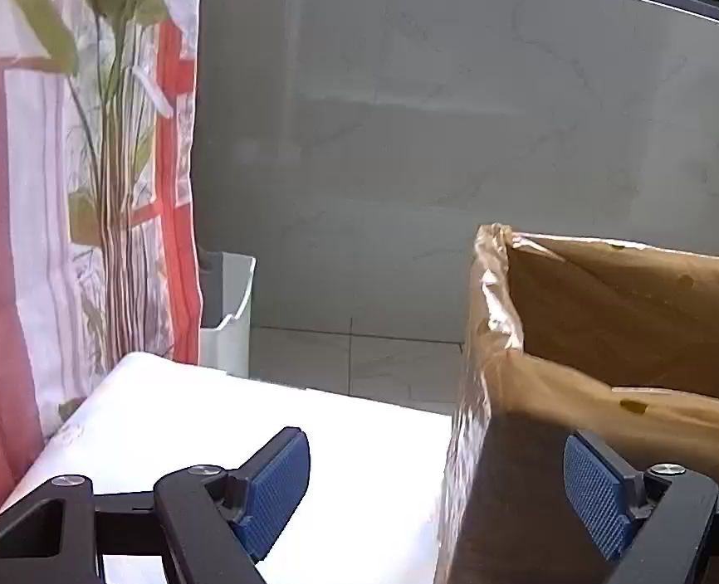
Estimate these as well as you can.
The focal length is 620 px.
Estimate the camera's range to point [187, 271]. Roughly 82.9 cm
distance from camera to point [244, 385]? Roughly 59.2 cm
I need to know if point [17, 103] is closer than 18 cm to the camera. (Y/N) N
Are the camera and point [30, 304] separated by more than 100 cm? (Y/N) N
Point [124, 544] and point [223, 367]: which is further from the camera? Point [223, 367]
How far from the camera would you say point [510, 396] is? Roughly 22.0 cm
Next, the distance between point [30, 304] and point [187, 271]. Roughly 35.0 cm
